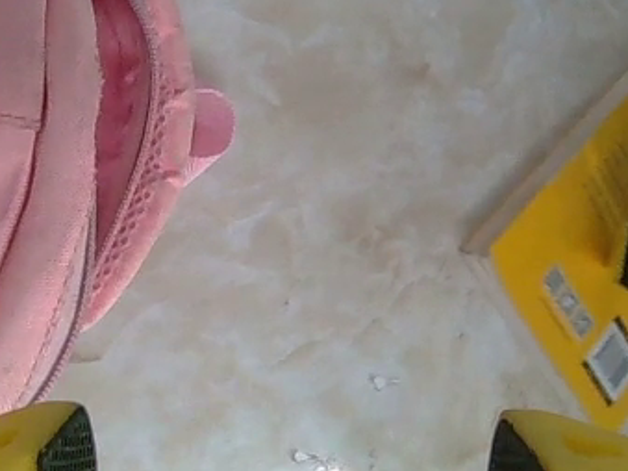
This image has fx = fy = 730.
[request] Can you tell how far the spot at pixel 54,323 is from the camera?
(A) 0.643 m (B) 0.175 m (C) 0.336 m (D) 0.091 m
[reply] (B) 0.175 m
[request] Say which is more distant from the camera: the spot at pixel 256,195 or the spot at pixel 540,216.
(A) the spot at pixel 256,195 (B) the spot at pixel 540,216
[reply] (B) the spot at pixel 540,216
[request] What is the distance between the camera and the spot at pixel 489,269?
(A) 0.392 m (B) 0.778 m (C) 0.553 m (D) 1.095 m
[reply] (A) 0.392 m
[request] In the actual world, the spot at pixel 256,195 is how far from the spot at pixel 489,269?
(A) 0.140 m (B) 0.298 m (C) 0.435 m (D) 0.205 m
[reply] (A) 0.140 m
